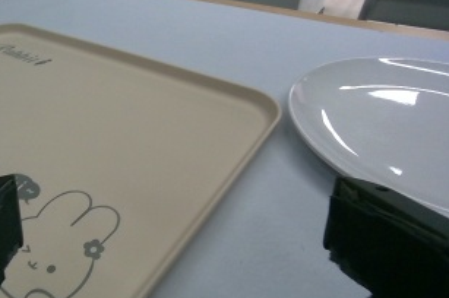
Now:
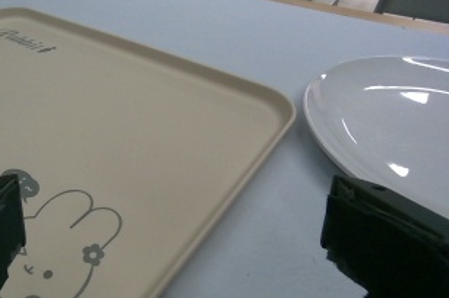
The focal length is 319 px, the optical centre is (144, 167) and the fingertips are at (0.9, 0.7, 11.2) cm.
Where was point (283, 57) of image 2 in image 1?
[268, 61]
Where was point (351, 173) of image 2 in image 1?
[342, 169]
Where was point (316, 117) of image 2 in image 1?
[301, 116]
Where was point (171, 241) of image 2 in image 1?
[167, 235]
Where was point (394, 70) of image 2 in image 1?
[371, 70]
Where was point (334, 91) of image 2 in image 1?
[316, 91]
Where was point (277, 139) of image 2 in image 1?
[264, 137]
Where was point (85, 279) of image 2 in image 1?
[87, 272]
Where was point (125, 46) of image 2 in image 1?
[117, 56]
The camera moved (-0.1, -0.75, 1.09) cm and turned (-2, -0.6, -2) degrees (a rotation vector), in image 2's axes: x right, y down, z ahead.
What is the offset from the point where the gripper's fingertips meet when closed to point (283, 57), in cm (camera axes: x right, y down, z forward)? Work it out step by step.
Same point in image 1: (268, 61)
Lens distortion: small
Without the rotation = (268, 61) rotated by (2, 0.6, 2) degrees = (277, 53)
Parallax in x = 277 − 283 = -6 px, too small to triangulate
Depth by eye ≈ 31.5 cm
Right of the camera ≈ 13.8 cm
Down from the camera ≈ -11.0 cm
From the fingertips = (right, down, depth) − fingertips = (13.8, -11.0, 31.5) − (0.9, 0.7, 11.2) = (12.9, -11.7, 20.3) cm
Between the fingers? no
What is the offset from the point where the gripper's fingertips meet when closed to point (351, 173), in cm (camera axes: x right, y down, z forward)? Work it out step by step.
Same point in image 1: (342, 169)
Lens distortion: too large to triangulate
Depth by eye ≈ 18.3 cm
Right of the camera = (x − centre x) × depth / focal length = (351 − 144) × 18.3 / 319 = 11.9 cm
Down from the camera = (y − centre y) × depth / focal length = (173 − 167) × 18.3 / 319 = 0.3 cm
From the fingertips = (right, down, depth) − fingertips = (11.9, 0.3, 18.3) − (0.9, 0.7, 11.2) = (11.0, -0.4, 7.1) cm
Between the fingers? no
